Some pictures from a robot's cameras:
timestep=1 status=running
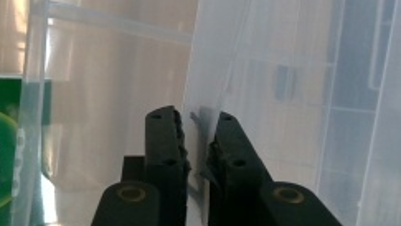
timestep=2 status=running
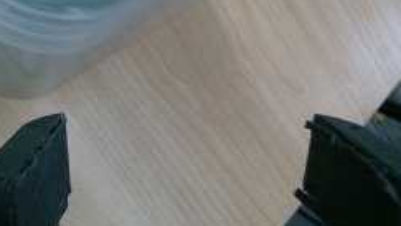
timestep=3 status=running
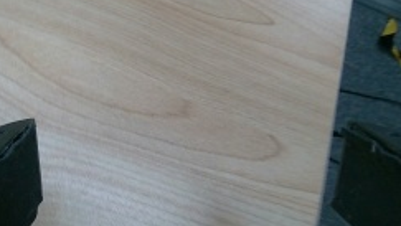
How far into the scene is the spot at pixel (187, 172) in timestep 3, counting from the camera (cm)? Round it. From where the picture was taken, the spot at pixel (187, 172) in timestep 3 is about 14 cm away.
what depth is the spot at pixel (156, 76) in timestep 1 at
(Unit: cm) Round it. Measured from the camera, the spot at pixel (156, 76) in timestep 1 is 31 cm away.
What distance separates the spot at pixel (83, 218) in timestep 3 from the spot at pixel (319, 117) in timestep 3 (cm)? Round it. The 3D distance between the spot at pixel (83, 218) in timestep 3 and the spot at pixel (319, 117) in timestep 3 comes to 11 cm.
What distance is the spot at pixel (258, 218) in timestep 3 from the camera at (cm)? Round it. Measured from the camera, the spot at pixel (258, 218) in timestep 3 is 14 cm away.
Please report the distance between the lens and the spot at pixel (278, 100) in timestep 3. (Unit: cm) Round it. The spot at pixel (278, 100) in timestep 3 lies at roughly 17 cm from the camera.
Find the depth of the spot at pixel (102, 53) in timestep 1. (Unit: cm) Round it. In camera coordinates, the spot at pixel (102, 53) in timestep 1 has a depth of 28 cm.
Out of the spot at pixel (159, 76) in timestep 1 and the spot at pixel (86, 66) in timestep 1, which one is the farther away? For the spot at pixel (159, 76) in timestep 1 versus the spot at pixel (86, 66) in timestep 1, the deeper object is the spot at pixel (159, 76) in timestep 1.
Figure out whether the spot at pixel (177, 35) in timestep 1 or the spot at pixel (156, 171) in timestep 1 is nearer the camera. Comparing how far the spot at pixel (156, 171) in timestep 1 and the spot at pixel (177, 35) in timestep 1 are from the camera, the nearer is the spot at pixel (156, 171) in timestep 1.
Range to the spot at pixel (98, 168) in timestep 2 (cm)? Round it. The z-distance from the camera to the spot at pixel (98, 168) in timestep 2 is 20 cm.
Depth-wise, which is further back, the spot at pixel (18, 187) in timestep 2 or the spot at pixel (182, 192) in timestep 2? As for the spot at pixel (18, 187) in timestep 2 and the spot at pixel (182, 192) in timestep 2, the farther away is the spot at pixel (182, 192) in timestep 2.
